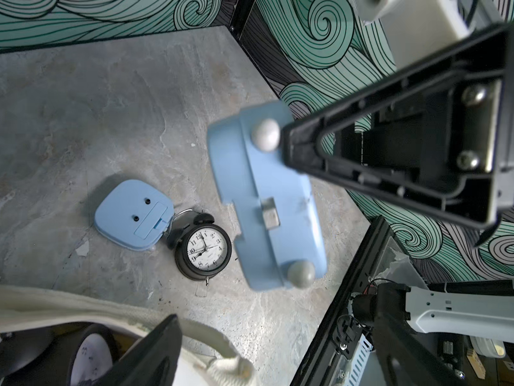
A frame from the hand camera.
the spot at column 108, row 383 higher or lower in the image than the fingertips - lower
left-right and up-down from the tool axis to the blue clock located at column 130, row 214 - left 0.223 m and down 0.081 m
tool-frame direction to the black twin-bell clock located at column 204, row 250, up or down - down
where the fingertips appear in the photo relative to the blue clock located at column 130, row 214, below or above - below
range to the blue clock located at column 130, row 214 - 0.326 m
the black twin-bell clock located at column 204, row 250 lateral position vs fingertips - left 0.127 m
